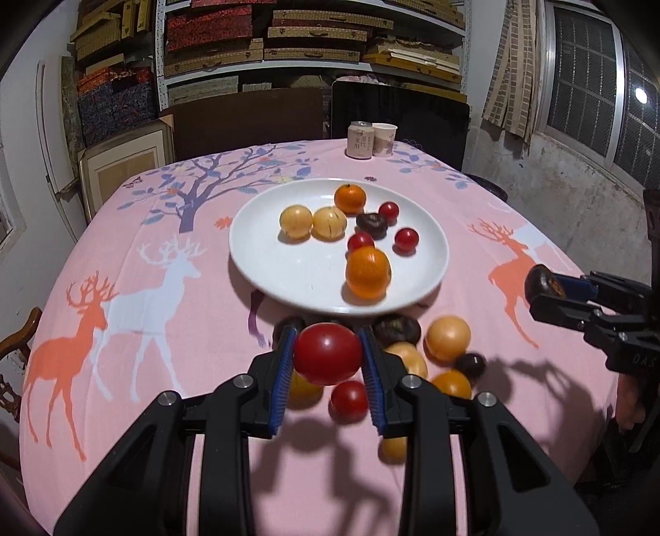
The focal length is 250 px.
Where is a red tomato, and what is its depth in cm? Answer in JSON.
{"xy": [326, 359], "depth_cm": 10.0}
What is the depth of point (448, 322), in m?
0.201
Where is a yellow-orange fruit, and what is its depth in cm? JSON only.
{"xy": [448, 338], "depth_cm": 19.1}
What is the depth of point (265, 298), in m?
0.249
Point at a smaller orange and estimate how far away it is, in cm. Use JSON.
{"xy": [350, 198], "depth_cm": 33.8}
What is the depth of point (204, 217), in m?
0.355
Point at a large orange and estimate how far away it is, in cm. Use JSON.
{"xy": [368, 272], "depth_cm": 21.7}
